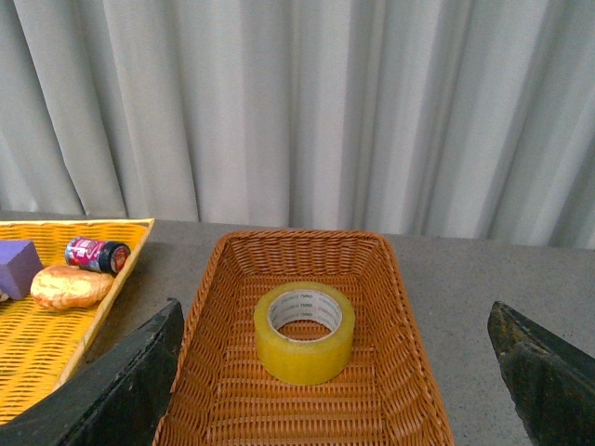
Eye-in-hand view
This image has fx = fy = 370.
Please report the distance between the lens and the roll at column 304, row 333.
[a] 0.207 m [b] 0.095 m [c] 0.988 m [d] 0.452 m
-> d
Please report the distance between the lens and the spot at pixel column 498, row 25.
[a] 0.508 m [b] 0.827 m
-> a
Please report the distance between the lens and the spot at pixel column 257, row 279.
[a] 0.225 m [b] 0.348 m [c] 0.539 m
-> c
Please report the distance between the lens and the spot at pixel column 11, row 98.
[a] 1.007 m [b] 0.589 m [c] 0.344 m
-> b
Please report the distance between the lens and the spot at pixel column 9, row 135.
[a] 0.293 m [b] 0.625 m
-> b
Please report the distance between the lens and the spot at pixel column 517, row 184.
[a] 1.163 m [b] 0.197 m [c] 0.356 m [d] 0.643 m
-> d
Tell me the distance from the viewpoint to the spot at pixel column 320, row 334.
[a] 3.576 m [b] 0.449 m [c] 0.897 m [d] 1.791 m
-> b
